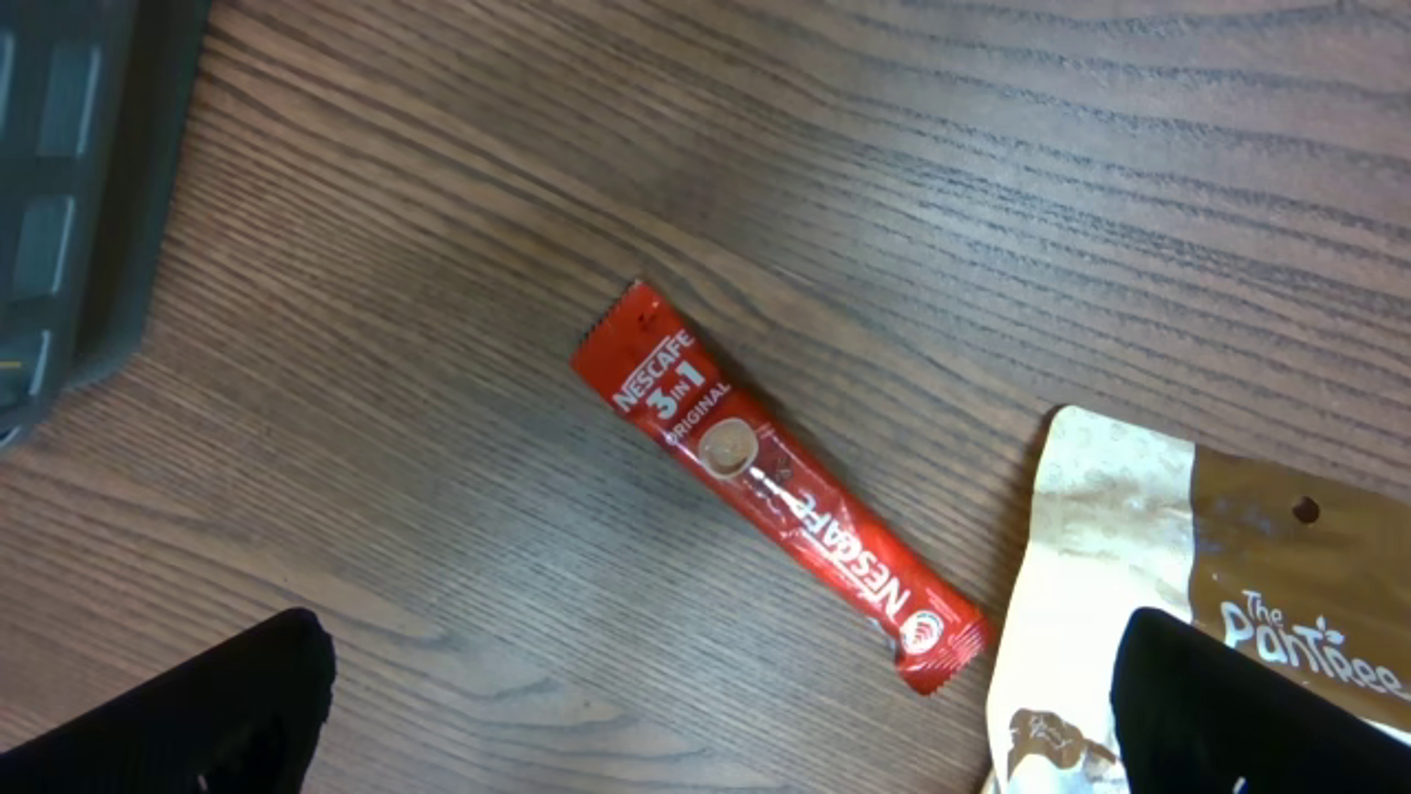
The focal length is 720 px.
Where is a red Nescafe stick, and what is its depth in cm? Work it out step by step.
Location: (644, 365)
Endpoints: (602, 318), (955, 669)
Span in the image = √((955 − 602)² + (669 − 318)²) = 498 px
True span ≈ 15.5 cm
Depth = focal length × true span ÷ span in the image = 720 × 15.5 ÷ 498 = 22.4 cm
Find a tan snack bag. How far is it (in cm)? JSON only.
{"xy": [1231, 541], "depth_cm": 20.3}
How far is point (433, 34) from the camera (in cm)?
19.7
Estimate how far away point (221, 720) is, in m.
0.071
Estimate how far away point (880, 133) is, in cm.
19.4
